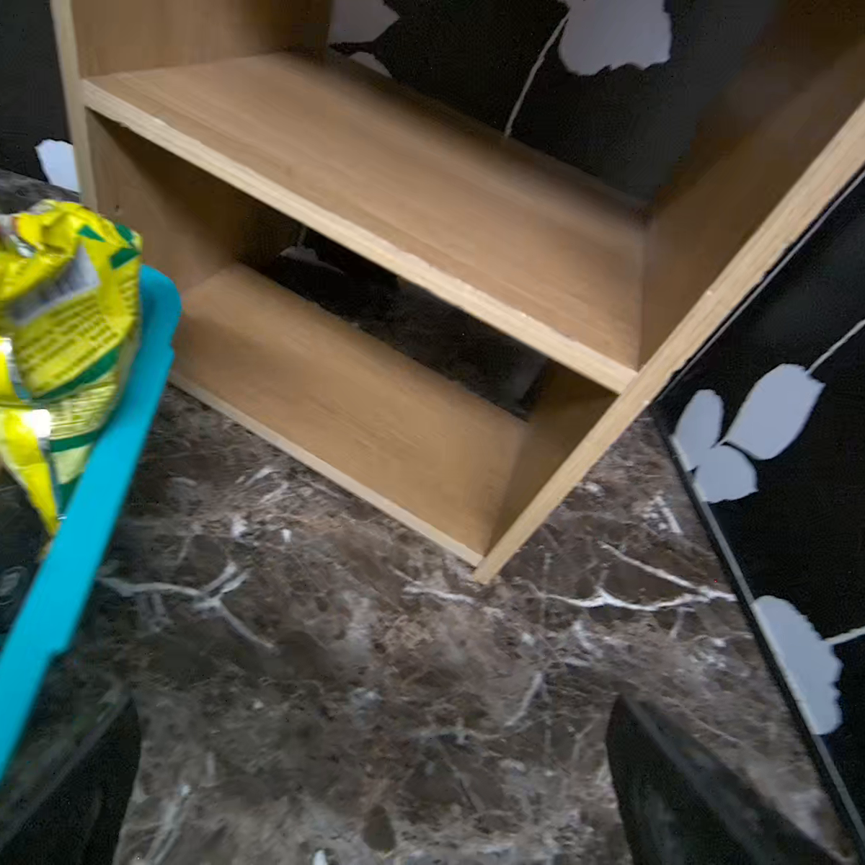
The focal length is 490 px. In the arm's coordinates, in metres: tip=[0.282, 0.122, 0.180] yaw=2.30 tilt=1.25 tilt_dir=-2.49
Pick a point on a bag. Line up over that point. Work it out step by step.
Bag: pixel (39, 315)
Going straight down, the gripper lands at: (278, 851)
Error right in the image ≈ -0.109 m
Error up in the image ≈ 0.105 m
Image right, in the arm's axes = (cos(yaw), sin(yaw)) = (cos(2.30), sin(2.30)) = (-0.666, 0.746)
Image up, in the arm's axes = (-sin(yaw), cos(yaw)) = (-0.746, -0.666)
Move = error right × image right + error up × image up = -0.109 × (-0.666, 0.746) + 0.105 × (-0.746, -0.666) = (-0.006, -0.151) m
Goal = tip + move = (0.282, 0.122) + (-0.006, -0.151) = (0.276, -0.029) m
Distance to move = √((-0.006)² + (-0.151)²) = 0.151 m
Lined up before moving (within 0.02 m)? 0.151 ≥ 0.02, so no
